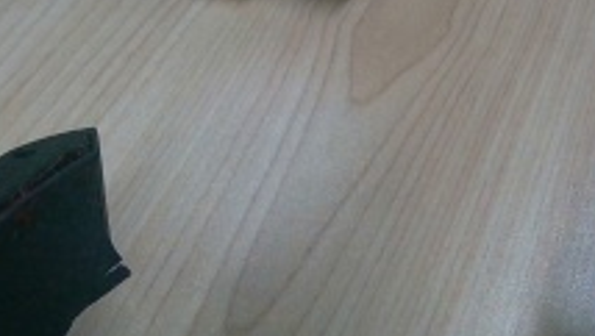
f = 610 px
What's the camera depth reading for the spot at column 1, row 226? I'd estimate 6.7 centimeters.
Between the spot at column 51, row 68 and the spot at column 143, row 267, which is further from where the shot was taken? The spot at column 51, row 68 is farther.
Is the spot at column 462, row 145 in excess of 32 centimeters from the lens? No
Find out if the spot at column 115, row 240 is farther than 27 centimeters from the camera No
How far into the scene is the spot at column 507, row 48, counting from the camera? Roughly 14.6 centimeters from the viewpoint.
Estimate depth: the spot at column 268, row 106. About 14.3 centimeters.
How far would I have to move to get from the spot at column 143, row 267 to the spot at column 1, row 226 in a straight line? About 5.8 centimeters, straight-line.
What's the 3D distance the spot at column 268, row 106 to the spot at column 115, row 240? That's roughly 4.5 centimeters.
